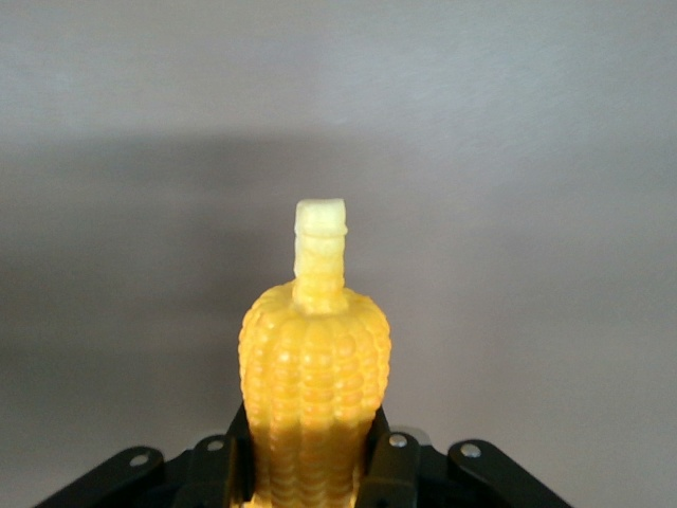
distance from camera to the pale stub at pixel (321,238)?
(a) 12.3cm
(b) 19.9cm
a
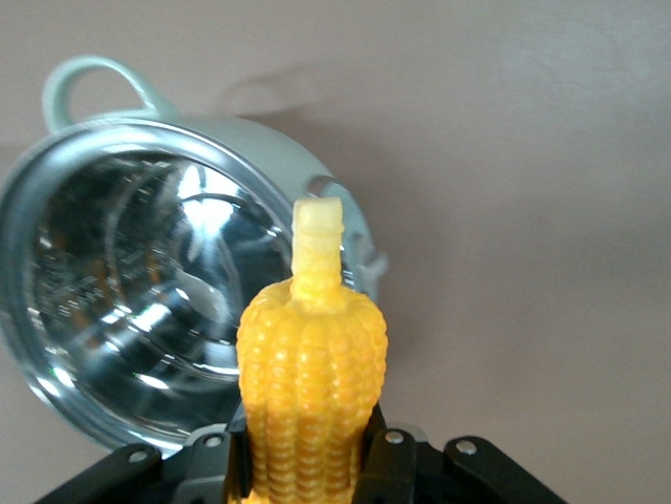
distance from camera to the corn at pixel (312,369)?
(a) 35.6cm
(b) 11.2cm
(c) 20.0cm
b
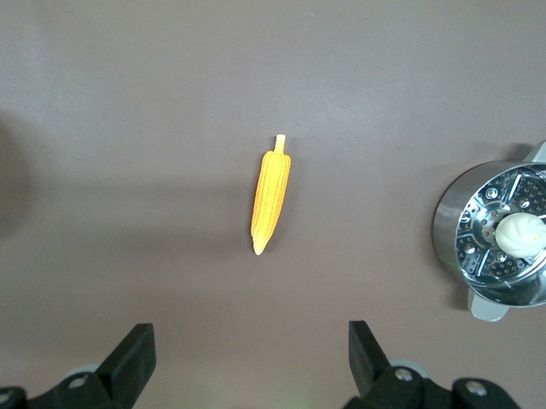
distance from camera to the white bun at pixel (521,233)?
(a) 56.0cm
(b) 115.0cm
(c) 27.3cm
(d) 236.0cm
a
